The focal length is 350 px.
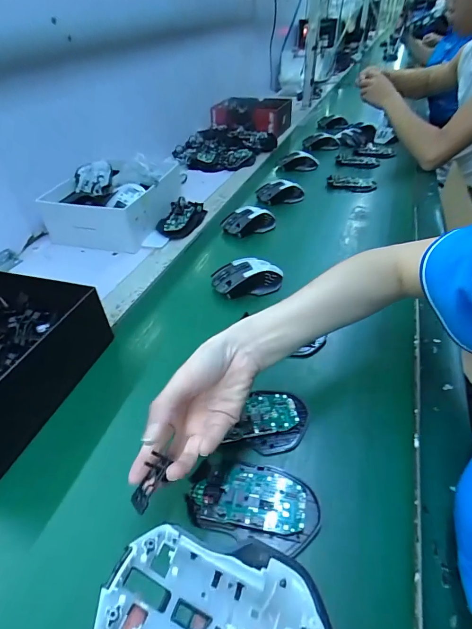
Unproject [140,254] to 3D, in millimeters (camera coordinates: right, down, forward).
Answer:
(-178, -112, 653)

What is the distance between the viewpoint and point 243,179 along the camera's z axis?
90.6 cm

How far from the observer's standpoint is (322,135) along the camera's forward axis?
3.394ft

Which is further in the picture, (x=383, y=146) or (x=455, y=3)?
(x=383, y=146)

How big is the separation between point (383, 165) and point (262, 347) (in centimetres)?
84.1

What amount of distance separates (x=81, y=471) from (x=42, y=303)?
22.9 cm

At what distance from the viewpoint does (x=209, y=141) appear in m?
1.054

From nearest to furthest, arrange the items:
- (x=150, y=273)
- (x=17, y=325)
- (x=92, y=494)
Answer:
(x=92, y=494) < (x=17, y=325) < (x=150, y=273)

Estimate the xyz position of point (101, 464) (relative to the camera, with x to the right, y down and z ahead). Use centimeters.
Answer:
(-14.5, 16.1, 38.0)

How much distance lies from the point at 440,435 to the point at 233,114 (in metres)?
1.132

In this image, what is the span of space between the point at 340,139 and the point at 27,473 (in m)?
1.114

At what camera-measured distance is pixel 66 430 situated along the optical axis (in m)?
0.390

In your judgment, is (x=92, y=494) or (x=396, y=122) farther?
(x=396, y=122)

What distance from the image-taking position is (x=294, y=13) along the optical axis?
143.0cm

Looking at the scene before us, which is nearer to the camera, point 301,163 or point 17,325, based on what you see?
point 17,325

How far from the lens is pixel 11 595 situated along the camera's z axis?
0.968ft

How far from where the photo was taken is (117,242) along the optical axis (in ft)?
2.161

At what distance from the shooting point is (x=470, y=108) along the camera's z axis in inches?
32.76

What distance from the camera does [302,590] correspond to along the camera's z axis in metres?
0.177

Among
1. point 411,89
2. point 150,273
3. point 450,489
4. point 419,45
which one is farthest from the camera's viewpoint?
point 419,45

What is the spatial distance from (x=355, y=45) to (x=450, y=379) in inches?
98.93

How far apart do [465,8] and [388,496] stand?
1.034 m

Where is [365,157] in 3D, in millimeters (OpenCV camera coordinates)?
(356, -431, 964)
